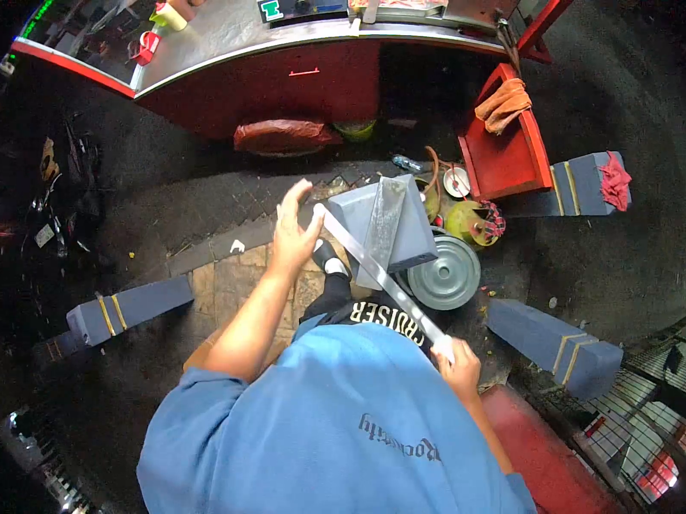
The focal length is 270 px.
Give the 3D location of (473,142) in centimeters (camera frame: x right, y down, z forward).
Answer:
(61.9, -55.7, 107.1)

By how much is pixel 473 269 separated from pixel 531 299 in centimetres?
91.9

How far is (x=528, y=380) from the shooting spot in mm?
1469

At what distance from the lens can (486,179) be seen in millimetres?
1020

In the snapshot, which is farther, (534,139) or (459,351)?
(534,139)

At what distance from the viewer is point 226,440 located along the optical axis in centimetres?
16.7

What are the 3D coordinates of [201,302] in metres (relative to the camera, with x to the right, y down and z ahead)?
(-0.880, 0.272, 1.452)

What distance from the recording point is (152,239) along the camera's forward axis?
69.65 inches

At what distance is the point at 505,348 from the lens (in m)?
1.48

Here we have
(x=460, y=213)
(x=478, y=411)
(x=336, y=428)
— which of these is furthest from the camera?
(x=460, y=213)

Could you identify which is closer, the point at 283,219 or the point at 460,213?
the point at 283,219

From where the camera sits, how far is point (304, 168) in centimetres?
158.1

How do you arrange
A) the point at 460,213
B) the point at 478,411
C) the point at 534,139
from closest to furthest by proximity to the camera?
1. the point at 478,411
2. the point at 534,139
3. the point at 460,213

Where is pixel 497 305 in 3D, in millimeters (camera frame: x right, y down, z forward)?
(865, 269, 1280)

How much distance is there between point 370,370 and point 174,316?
1656mm

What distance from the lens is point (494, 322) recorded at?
49.73 inches

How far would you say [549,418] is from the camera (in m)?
0.99

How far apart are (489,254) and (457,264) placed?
0.46 meters

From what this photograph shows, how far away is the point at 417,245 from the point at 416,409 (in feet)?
0.98

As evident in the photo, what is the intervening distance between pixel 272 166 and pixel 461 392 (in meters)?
1.59

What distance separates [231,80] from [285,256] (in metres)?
1.80

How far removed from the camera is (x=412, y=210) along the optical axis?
47.3 cm

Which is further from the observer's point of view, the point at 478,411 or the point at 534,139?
the point at 534,139
